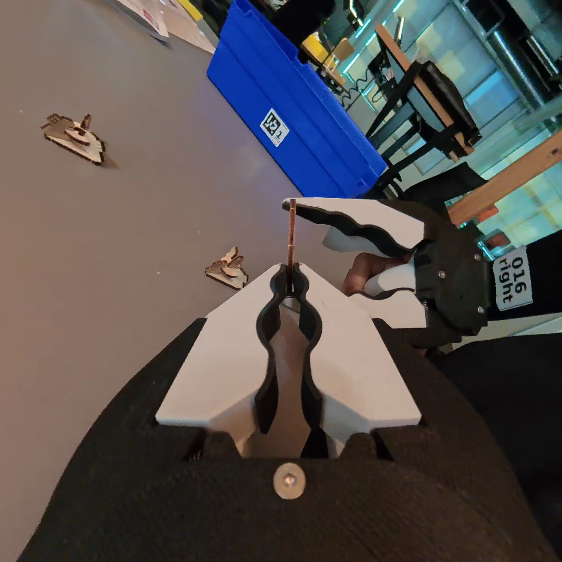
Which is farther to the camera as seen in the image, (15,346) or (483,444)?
(15,346)

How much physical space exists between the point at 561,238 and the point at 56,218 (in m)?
0.28

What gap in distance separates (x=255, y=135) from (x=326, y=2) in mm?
2167

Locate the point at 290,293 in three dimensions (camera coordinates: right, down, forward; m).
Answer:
(0.005, 0.007, 0.141)

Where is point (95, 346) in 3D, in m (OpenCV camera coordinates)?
(-0.086, 0.031, 0.133)

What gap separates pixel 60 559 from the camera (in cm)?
4.3

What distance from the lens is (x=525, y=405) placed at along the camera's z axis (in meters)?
0.20

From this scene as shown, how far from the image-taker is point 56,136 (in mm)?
182

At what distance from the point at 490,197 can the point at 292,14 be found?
202.4 centimetres

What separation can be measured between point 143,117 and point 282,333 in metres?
0.23

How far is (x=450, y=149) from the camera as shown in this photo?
143.7 cm

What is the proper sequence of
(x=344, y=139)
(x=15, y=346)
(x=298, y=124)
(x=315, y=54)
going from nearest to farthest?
1. (x=15, y=346)
2. (x=344, y=139)
3. (x=298, y=124)
4. (x=315, y=54)

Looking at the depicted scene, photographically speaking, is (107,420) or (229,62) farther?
(229,62)

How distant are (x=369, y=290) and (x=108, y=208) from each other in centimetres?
19.6

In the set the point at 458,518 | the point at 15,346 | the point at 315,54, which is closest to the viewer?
the point at 458,518

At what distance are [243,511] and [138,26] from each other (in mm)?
506

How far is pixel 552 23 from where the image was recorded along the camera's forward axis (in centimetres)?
337.9

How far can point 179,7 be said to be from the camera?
531mm

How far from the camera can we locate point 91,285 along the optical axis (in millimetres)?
148

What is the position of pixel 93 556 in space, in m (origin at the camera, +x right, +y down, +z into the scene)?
(-0.028, 0.042, 0.041)

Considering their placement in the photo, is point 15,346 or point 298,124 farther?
point 298,124

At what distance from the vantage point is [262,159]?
0.40 meters

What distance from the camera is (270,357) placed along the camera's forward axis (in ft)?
0.26
